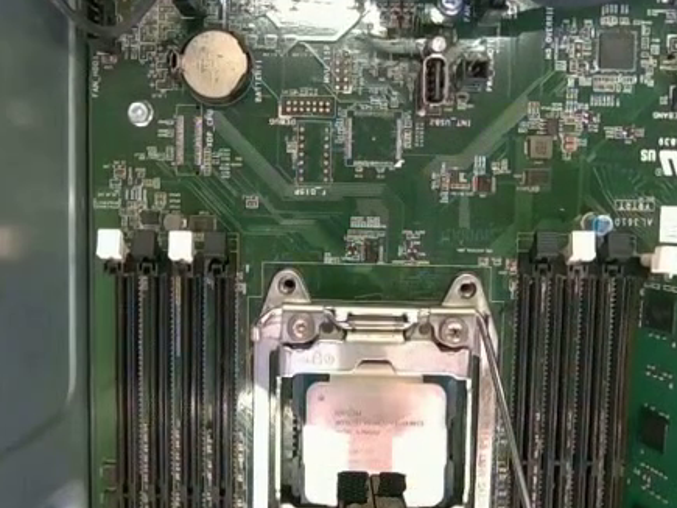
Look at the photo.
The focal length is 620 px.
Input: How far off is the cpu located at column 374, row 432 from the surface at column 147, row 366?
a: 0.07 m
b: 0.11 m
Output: a
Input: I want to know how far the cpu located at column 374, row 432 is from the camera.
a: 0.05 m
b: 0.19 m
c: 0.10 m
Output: b
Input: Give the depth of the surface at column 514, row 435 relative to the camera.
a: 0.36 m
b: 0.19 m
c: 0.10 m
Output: b
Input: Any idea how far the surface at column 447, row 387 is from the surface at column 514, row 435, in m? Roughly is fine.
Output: 0.03 m.
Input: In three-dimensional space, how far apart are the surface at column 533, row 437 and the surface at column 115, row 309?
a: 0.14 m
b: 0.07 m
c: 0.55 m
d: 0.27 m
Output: a
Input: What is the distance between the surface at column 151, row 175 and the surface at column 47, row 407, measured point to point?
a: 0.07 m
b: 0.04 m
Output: a
